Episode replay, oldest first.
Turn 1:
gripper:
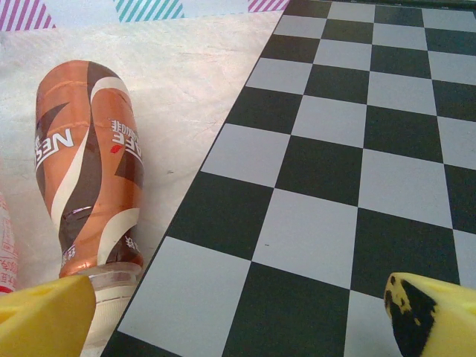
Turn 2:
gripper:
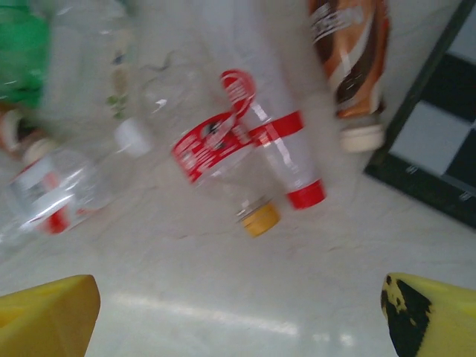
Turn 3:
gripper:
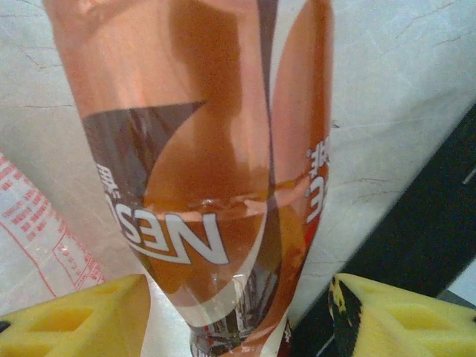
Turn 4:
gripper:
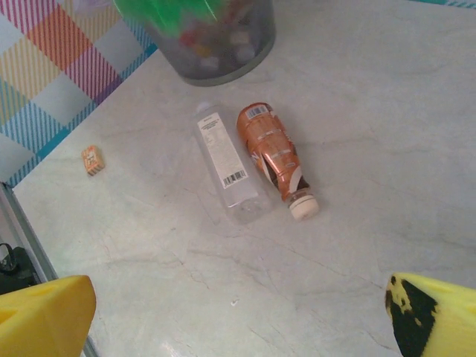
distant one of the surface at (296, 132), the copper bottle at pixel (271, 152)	the surface at (296, 132)
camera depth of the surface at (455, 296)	73 mm
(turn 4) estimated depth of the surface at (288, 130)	433 mm
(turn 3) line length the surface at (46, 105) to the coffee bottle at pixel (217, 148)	81 mm
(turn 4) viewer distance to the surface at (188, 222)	415 mm
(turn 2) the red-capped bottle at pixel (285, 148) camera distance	226 mm
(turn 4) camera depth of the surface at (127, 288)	396 mm
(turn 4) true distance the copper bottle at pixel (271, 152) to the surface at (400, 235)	170 mm
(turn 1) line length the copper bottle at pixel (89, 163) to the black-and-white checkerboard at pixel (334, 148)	128 mm
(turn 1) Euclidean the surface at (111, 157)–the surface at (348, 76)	162 mm
